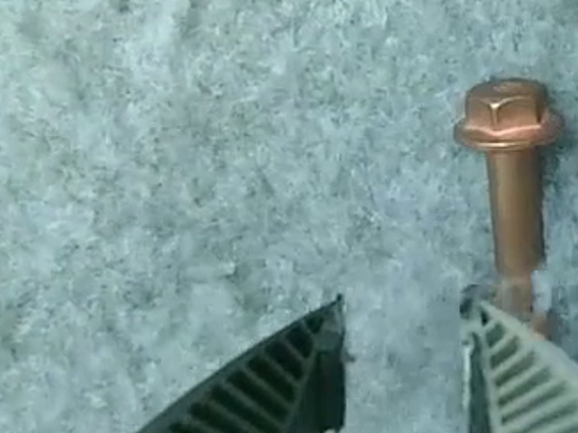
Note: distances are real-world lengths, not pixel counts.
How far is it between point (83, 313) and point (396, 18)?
0.308 feet

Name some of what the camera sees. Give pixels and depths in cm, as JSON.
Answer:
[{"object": "copper bolt", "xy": [511, 191], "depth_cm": 14.6}]

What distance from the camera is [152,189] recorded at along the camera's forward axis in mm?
170

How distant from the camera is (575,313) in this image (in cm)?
16.1

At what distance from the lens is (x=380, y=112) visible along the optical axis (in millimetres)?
155

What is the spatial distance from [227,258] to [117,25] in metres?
0.05

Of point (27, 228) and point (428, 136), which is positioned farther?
point (27, 228)

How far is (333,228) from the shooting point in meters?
0.17

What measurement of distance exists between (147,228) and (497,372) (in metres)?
0.09

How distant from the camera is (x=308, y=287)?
171 millimetres

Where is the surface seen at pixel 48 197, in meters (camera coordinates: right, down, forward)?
(-0.050, -0.004, 0.175)

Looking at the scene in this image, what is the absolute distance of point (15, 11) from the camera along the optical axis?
0.537ft

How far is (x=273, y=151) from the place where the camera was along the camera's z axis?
162mm

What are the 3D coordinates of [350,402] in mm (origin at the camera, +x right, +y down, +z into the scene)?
(14, 41, 178)

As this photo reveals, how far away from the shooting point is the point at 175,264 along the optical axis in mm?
174

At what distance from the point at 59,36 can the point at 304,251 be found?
6.5 centimetres
